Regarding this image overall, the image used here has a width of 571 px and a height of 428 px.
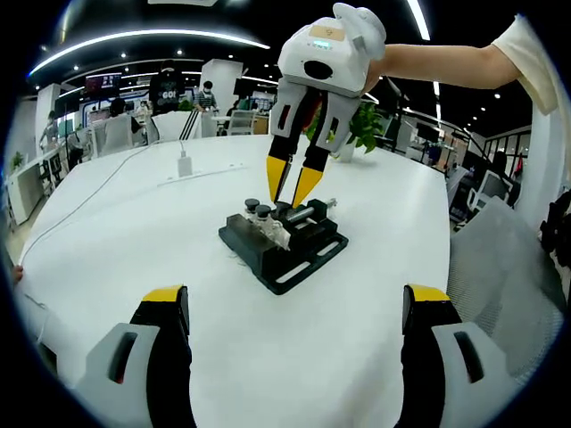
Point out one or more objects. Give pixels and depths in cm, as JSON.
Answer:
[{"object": "vise", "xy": [294, 259], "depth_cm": 23.0}]

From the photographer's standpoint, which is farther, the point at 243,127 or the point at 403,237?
the point at 243,127

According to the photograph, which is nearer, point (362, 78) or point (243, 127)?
point (362, 78)

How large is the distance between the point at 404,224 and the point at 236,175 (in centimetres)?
43.4

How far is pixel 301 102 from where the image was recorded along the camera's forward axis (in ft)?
0.545

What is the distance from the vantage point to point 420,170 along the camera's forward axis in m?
1.096

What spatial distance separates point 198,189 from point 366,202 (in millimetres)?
393

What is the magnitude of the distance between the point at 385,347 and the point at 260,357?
122 mm

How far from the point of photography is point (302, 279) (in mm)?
209

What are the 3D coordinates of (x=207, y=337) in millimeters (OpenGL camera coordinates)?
(-76, -116, -127)

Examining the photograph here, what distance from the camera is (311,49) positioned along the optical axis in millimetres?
96

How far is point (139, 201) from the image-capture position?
298 mm

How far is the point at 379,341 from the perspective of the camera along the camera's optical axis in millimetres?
140

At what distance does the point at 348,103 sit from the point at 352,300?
0.208m

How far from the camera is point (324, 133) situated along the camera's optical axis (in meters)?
0.167

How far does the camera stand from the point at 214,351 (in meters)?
0.116

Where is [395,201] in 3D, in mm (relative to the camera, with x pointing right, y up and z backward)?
(292, 16, -481)

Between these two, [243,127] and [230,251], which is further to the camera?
[243,127]
